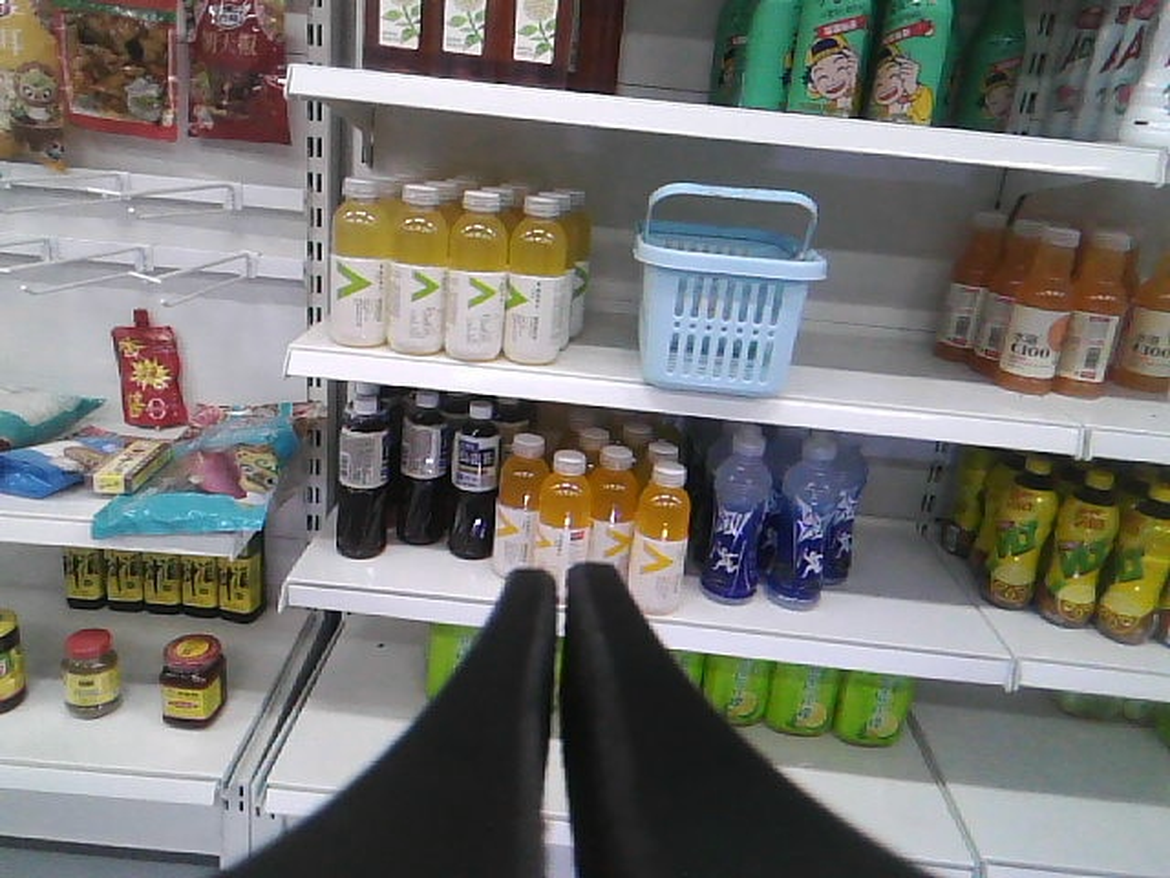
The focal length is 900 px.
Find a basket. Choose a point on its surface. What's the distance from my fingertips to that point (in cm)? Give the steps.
Where the fingertips would meet: pixel (563, 625), depth ≈ 12.0 cm
Basket: pixel (723, 289), depth ≈ 93.1 cm
Ahead = object depth - fingertip depth = 93.1 - 12.0 = 81.1 cm
Right of the fingertips ≈ 16.6 cm
Down from the fingertips ≈ -14.3 cm
Straight-line distance = sqrt(ahead^2 + right^2 + down^2) = sqrt(81.1^2 + 16.6^2 + (-14.3)^2) = 84.0 cm
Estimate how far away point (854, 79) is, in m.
0.915
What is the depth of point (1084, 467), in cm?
114.1
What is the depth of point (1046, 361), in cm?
108.6
